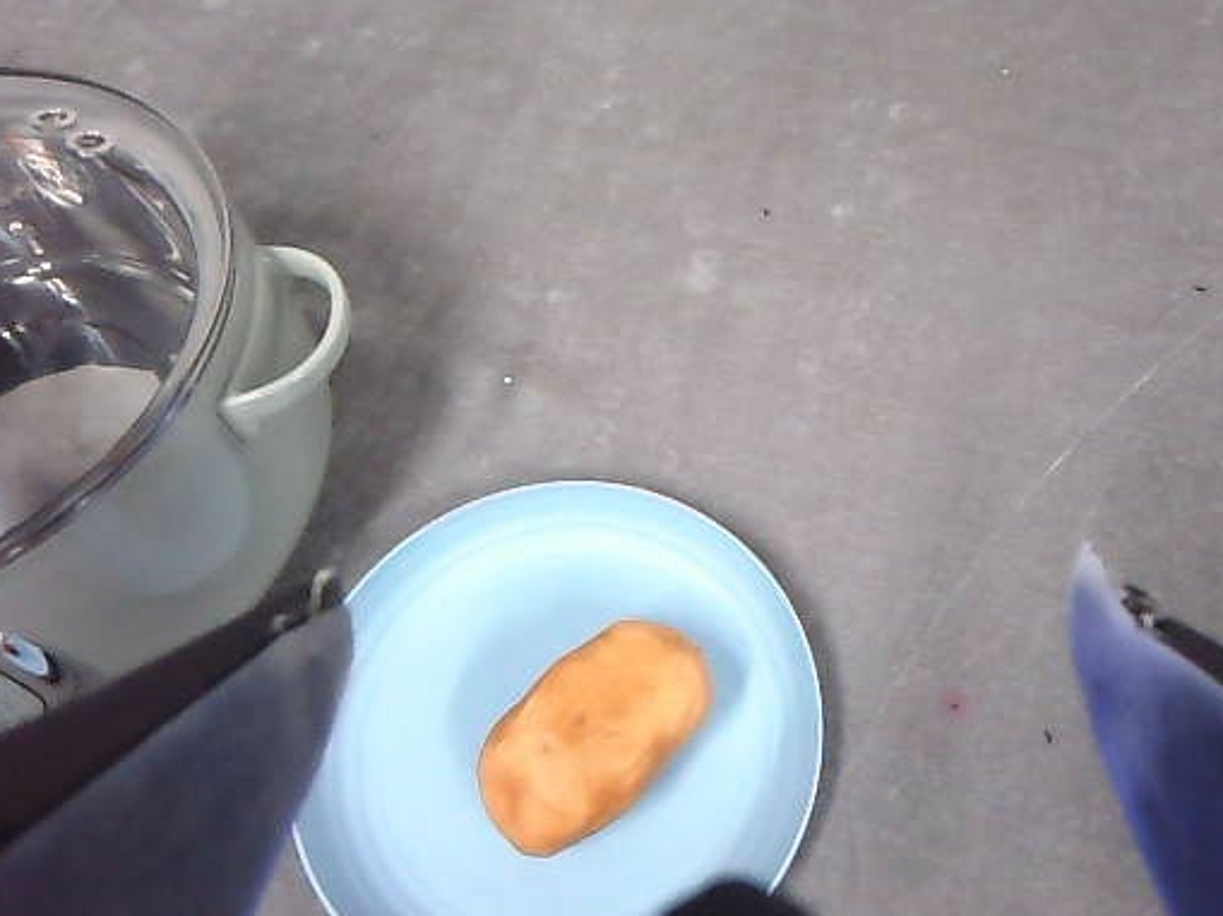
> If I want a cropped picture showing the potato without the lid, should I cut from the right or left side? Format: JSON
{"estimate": "left"}
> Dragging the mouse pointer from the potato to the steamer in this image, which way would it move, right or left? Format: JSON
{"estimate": "left"}
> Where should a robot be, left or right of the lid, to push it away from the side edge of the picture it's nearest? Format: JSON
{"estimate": "left"}
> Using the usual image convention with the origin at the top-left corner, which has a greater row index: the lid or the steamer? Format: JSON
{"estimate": "the steamer"}
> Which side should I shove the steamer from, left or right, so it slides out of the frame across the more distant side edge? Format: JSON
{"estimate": "left"}
